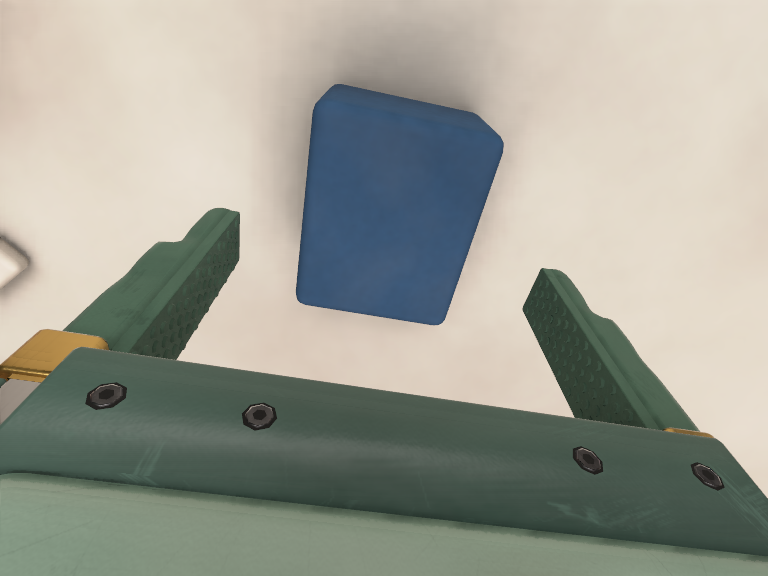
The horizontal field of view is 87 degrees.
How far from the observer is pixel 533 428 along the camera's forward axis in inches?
2.61

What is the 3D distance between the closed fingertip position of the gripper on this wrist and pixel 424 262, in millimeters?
43

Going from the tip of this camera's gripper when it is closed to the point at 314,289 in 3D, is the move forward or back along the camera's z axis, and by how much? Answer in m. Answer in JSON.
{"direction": "forward", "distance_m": 0.049}

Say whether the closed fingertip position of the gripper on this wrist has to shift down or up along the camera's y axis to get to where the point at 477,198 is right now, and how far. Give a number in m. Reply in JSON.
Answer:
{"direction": "up", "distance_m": 0.029}

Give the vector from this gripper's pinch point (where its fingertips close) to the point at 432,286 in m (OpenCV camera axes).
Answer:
(0.021, 0.008, 0.047)

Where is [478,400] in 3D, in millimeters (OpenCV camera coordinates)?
(77, 91, 330)

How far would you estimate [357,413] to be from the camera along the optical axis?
0.062 metres

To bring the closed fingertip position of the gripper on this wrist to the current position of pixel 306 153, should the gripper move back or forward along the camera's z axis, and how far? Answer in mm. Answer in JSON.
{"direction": "forward", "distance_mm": 72}

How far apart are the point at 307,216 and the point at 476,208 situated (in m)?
0.075

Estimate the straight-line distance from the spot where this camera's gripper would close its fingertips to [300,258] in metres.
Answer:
0.060

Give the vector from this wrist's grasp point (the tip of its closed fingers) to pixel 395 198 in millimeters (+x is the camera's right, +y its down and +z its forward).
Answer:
(2, -29, 23)

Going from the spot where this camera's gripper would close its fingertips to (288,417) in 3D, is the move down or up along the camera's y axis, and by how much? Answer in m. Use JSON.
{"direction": "down", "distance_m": 0.028}

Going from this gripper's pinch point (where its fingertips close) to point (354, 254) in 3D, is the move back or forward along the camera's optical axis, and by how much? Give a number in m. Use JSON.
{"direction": "forward", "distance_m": 0.038}

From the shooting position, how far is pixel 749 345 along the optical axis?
0.297 m

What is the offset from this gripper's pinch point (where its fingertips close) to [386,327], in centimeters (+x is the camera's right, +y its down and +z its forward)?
(-0.1, 3.7, 13.7)

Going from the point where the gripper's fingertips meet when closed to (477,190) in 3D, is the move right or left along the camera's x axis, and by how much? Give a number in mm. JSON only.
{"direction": "right", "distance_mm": 37}

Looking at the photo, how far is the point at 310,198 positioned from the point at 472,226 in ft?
0.240

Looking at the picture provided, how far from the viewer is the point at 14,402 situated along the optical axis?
63 millimetres

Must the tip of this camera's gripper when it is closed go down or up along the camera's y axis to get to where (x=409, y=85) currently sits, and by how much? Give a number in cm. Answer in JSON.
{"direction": "up", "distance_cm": 9.3}

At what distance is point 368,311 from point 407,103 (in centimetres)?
10.2
